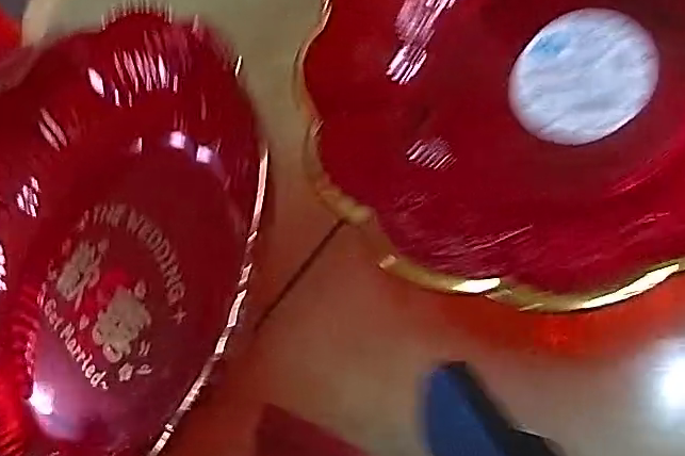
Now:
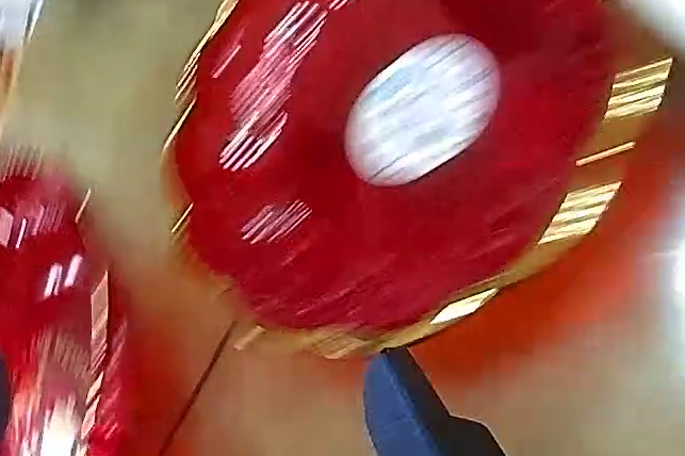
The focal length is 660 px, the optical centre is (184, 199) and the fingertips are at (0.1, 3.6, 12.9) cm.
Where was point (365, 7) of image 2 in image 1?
out of view
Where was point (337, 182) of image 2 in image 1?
[479, 129]
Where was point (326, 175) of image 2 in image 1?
[468, 119]
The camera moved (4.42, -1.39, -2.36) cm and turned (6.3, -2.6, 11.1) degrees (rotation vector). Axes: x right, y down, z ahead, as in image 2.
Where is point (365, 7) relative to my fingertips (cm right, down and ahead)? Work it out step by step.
Same point in image 1: out of view, so can't triangulate
Estimated depth ≈ 19.9 cm
Right of the camera ≈ 5.8 cm
Down from the camera ≈ -6.1 cm
Offset = (right, down, depth) − fingertips = (5.8, -6.1, 19.9) − (0.1, 3.6, 12.9) = (5.7, -9.7, 7.0) cm
Would the fingertips close on that exact spot? no
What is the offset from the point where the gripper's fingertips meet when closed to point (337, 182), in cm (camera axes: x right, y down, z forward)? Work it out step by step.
Same point in image 1: (479, 129)
Lens distortion: too large to triangulate
Estimated depth ≈ 19.0 cm
Right of the camera = (x − centre x) × depth / focal length = (337 − 184) × 19.0 / 660 = 4.4 cm
Down from the camera = (y − centre y) × depth / focal length = (182 − 199) × 19.0 / 660 = -0.5 cm
Offset = (right, down, depth) − fingertips = (4.4, -0.5, 19.0) − (0.1, 3.6, 12.9) = (4.3, -4.1, 6.1) cm
Would the fingertips close on that exact spot? no
